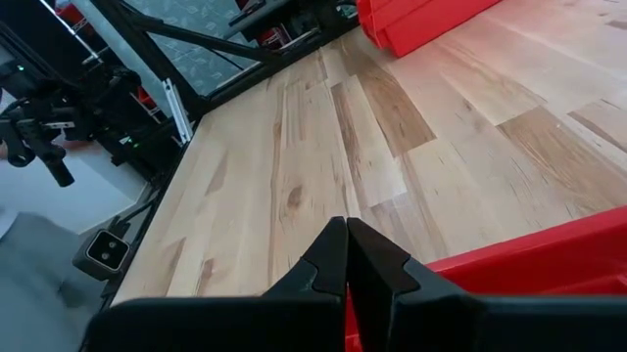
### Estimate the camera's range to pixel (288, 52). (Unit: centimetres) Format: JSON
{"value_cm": 68.4}

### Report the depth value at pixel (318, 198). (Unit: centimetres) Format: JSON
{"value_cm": 31.5}

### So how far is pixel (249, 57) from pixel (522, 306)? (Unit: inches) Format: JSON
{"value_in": 28.6}

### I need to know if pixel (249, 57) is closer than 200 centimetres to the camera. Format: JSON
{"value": true}

